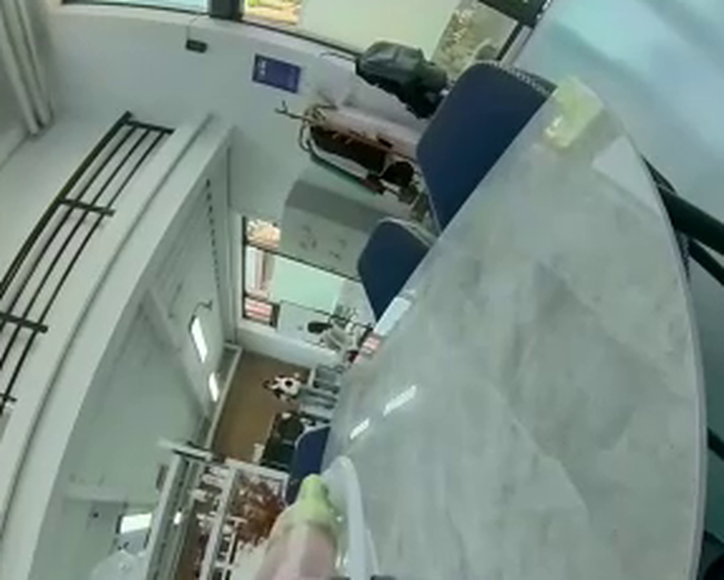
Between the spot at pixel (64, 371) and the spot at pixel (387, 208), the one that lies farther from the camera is the spot at pixel (387, 208).
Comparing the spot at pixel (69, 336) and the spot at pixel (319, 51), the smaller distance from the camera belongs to the spot at pixel (69, 336).
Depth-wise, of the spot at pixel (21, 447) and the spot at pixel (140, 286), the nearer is the spot at pixel (21, 447).
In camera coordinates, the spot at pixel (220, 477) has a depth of two hundred sixty-five centimetres.
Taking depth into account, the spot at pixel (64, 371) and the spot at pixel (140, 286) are ninety-five centimetres apart.
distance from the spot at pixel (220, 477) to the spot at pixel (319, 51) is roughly three hundred seventy-eight centimetres
